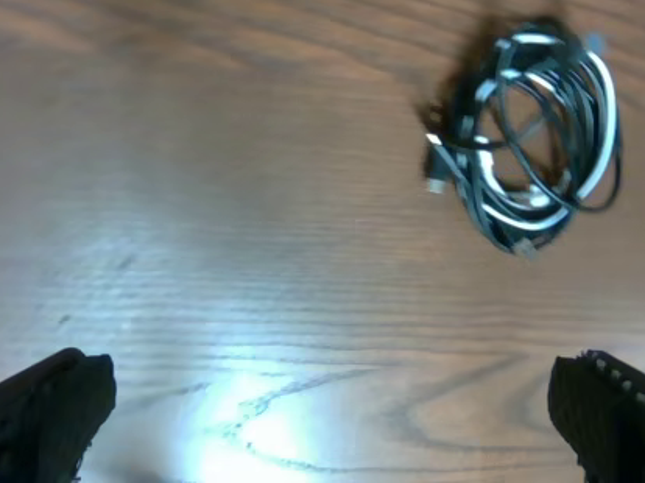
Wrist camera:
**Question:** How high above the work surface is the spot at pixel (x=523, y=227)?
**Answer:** Its height is 2.6 centimeters.

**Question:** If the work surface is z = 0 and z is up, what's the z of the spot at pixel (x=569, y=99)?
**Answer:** Its height is 1.8 centimeters.

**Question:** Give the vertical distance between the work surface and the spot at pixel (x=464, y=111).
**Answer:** Its height is 2.0 centimeters.

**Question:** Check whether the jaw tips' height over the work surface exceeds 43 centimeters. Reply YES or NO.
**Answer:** NO.

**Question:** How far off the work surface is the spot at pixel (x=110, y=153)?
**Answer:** Its height is 0.0 centimeters.

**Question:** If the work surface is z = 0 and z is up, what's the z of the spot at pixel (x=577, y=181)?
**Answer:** Its height is 2.2 centimeters.

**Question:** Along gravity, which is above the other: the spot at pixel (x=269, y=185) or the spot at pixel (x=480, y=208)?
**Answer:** The spot at pixel (x=480, y=208) is higher.

